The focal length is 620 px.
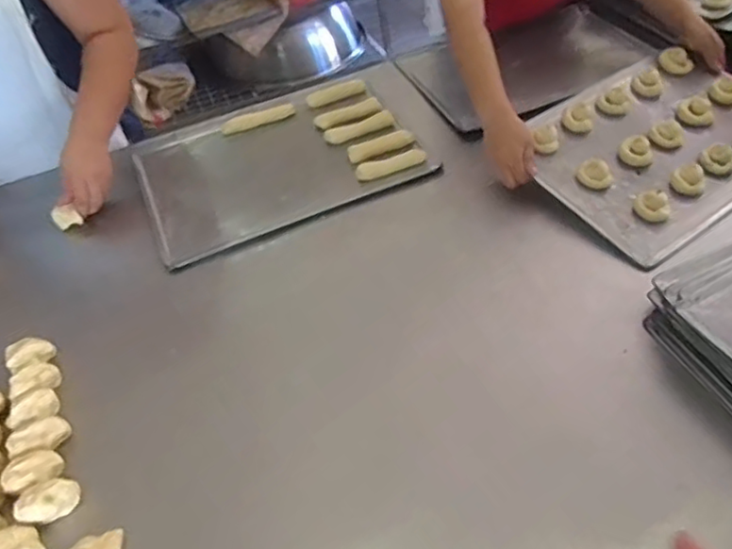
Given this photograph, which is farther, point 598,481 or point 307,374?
point 307,374

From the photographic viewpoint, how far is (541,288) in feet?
2.637

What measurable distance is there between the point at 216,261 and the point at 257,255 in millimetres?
64

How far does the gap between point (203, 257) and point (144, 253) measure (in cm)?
9.3

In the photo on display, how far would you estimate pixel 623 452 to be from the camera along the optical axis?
0.633m

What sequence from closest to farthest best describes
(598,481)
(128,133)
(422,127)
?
(598,481) < (422,127) < (128,133)

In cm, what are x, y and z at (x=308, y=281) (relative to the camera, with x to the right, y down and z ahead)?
(-7.5, 1.1, 88.9)

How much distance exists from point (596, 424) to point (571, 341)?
0.113 m

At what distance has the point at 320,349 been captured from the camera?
31.85 inches

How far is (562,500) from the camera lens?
2.090 ft

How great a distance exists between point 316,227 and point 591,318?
17.37 inches

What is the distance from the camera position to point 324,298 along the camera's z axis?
0.865 metres

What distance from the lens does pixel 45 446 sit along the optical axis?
0.748 m

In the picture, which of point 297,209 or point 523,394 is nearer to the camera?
point 523,394

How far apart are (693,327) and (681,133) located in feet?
1.473

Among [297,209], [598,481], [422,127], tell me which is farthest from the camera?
[422,127]

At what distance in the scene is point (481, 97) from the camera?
1.017 m

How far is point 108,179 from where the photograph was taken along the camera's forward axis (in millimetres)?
1082

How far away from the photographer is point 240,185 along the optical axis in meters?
1.088

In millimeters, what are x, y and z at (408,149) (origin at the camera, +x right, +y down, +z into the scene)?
(80, -217, 1086)

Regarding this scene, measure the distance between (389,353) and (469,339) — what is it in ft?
0.341

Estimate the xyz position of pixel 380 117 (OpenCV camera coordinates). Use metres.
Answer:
(0.033, -0.286, 1.148)

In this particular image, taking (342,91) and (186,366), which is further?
(342,91)
